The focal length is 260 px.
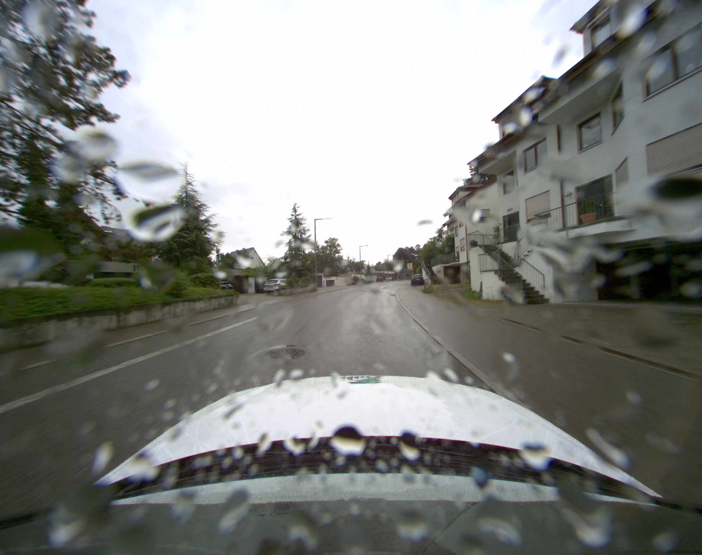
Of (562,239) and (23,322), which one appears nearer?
(23,322)

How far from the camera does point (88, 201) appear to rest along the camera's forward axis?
7.88m

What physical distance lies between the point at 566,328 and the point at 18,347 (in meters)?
12.2

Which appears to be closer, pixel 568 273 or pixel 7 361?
pixel 7 361

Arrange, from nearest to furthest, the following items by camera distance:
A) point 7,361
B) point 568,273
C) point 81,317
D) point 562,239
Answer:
point 7,361
point 81,317
point 562,239
point 568,273

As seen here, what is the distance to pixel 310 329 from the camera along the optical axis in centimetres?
804

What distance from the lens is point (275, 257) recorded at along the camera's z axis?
34156mm

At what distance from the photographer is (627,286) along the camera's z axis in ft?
42.6

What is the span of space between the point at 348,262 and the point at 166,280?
65653mm

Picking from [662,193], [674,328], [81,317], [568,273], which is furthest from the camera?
[568,273]

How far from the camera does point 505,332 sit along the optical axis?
6534 mm

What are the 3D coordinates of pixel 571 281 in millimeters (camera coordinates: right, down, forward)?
(9731, 242, 11866)

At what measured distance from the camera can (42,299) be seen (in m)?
6.41

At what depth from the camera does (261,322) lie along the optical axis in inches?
374

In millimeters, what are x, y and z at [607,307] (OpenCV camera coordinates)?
(8667, 1082, 9032)

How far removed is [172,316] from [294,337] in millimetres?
5976

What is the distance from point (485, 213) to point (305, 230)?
20.4 m

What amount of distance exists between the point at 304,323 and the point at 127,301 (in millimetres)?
5490

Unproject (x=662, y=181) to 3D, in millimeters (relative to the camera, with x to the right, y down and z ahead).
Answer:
(9532, -2881, 8174)

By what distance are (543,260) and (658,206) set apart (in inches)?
182

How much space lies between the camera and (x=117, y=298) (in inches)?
314

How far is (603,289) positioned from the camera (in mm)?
12654

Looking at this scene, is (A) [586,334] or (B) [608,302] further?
(B) [608,302]
